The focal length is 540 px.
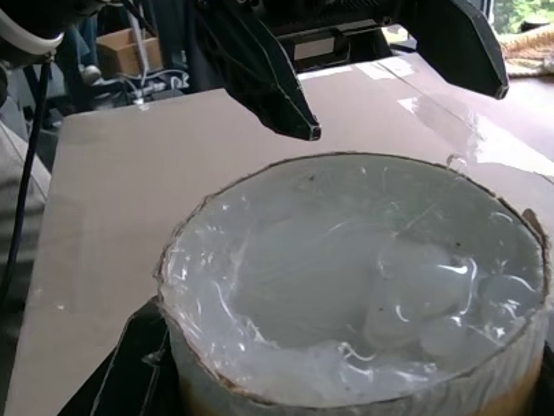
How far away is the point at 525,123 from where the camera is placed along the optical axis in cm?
49.9

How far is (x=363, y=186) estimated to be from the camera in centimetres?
8.0

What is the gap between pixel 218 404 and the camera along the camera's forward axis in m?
0.060

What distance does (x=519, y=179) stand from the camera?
41.5cm

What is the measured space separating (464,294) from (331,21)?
17.7 cm

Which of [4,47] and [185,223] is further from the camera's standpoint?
[4,47]

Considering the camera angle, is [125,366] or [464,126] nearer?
[125,366]

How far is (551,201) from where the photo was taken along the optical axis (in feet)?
1.260

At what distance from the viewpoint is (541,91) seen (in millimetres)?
562

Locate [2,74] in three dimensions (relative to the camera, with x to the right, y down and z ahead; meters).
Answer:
(-0.138, -0.067, 0.275)

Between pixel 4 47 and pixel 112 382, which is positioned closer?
pixel 112 382

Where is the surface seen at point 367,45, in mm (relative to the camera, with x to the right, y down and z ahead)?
(39, -69, 234)

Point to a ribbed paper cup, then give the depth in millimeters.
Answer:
(353, 375), 58 millimeters

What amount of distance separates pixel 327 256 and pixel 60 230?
15.13 inches

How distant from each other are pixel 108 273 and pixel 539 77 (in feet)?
1.647

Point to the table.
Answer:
(115, 223)

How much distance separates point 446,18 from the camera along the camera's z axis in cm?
20.5

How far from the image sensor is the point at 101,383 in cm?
6.5

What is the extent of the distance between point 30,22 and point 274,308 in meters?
0.253
